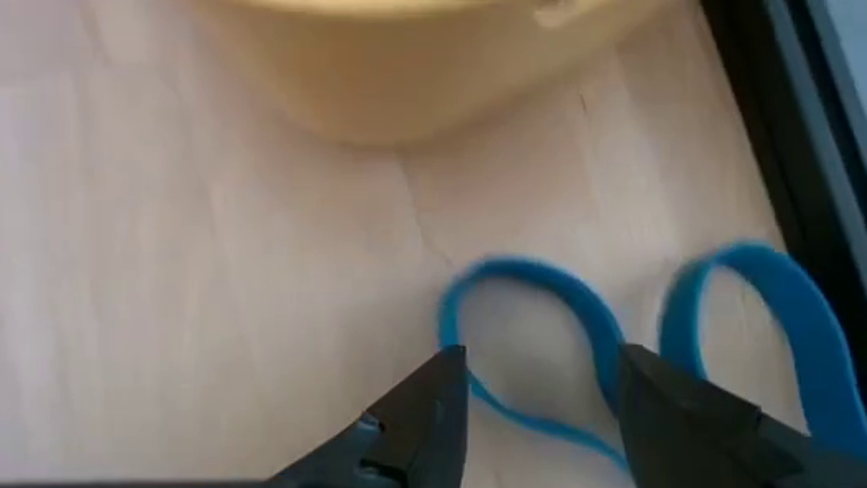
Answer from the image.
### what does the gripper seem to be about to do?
pick up a blue strap

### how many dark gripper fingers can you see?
there are two dark gripper fingers.

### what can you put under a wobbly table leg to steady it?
a folded piece of cardboard

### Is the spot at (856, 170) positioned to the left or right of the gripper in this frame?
right

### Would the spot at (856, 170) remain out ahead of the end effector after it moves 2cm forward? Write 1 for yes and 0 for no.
1

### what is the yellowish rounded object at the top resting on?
a light wood-look surface

